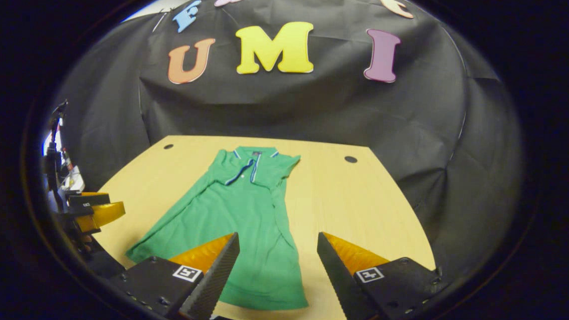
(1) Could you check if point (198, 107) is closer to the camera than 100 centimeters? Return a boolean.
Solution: True
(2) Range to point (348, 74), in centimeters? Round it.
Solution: It's roughly 53 centimeters from the lens.
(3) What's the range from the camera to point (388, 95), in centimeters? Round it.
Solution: Around 53 centimeters.
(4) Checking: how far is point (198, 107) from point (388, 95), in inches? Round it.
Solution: Looks like 36 inches.
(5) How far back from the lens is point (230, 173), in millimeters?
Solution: Approximately 467 millimeters.
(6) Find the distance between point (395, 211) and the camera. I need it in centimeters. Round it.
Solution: I'd say 36 centimeters.
